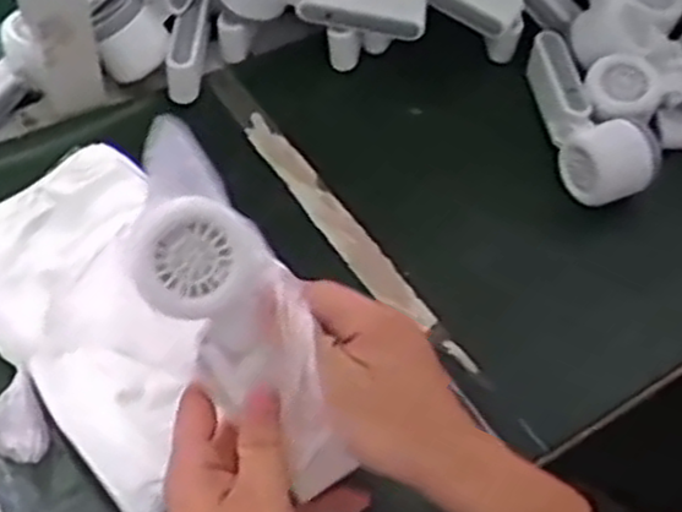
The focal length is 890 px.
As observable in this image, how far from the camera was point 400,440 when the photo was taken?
16.10 inches

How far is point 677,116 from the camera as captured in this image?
28.38 inches

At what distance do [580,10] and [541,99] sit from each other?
3.49 inches

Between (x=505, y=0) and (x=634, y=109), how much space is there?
0.139m

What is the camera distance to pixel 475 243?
70.7 cm

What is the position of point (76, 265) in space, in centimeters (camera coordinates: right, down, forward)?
(-16.3, 0.6, 54.2)

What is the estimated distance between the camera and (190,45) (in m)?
0.698

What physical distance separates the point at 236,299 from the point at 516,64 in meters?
0.440

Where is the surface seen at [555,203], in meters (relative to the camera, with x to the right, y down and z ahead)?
(0.166, -0.040, 0.696)

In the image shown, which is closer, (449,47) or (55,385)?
(55,385)

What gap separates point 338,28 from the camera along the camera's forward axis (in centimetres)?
72.5

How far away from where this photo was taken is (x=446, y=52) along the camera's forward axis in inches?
29.61

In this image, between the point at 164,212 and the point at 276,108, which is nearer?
the point at 164,212

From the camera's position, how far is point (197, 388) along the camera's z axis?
43.0 centimetres

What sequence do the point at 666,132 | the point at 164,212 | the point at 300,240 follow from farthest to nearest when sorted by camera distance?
the point at 666,132 → the point at 300,240 → the point at 164,212

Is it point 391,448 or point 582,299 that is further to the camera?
point 582,299

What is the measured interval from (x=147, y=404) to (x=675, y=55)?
20.28 inches

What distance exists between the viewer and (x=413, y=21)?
718mm

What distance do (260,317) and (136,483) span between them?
0.140 meters

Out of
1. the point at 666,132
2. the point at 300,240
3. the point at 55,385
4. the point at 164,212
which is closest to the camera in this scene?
the point at 164,212

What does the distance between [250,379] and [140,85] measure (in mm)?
372

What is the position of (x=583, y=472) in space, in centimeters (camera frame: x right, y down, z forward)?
(21.6, 19.3, 80.2)

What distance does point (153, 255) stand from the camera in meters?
0.400
